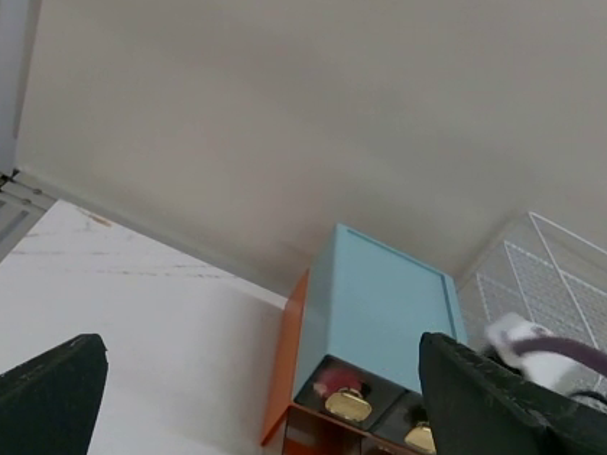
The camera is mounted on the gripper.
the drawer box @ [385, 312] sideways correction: right 112 millimetres
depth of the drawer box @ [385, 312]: 566 millimetres
